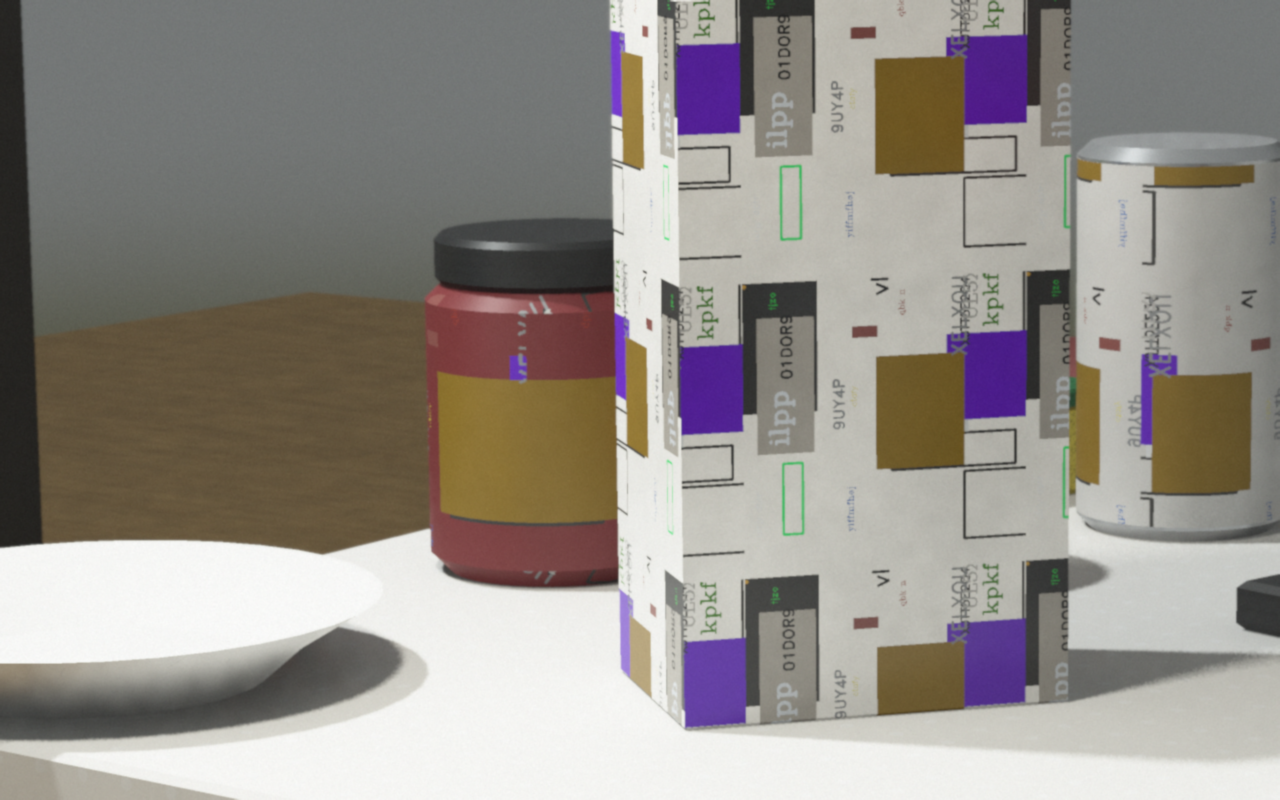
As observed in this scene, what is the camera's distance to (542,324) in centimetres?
108.2

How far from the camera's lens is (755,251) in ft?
2.995

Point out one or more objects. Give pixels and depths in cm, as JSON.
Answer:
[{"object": "can", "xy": [1178, 335], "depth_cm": 114.1}]

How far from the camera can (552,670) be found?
99.5 centimetres

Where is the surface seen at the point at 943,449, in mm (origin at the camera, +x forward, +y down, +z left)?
(933, 12, -76)

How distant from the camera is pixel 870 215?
3.014 ft

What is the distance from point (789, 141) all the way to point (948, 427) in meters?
0.084

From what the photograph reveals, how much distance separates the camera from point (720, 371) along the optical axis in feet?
3.003

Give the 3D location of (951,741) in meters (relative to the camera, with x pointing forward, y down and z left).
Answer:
(0.913, 0.084, -0.076)

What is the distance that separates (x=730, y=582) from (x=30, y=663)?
17.4 cm

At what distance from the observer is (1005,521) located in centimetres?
93.9

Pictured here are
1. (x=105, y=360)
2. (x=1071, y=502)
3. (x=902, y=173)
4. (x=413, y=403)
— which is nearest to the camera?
(x=902, y=173)

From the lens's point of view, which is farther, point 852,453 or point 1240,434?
point 1240,434

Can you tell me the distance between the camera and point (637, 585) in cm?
96.8

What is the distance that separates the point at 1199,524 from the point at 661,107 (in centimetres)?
30.7

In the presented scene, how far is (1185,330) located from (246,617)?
309 mm

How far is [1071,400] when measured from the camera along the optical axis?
122.9cm

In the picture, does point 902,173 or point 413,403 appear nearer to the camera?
point 902,173
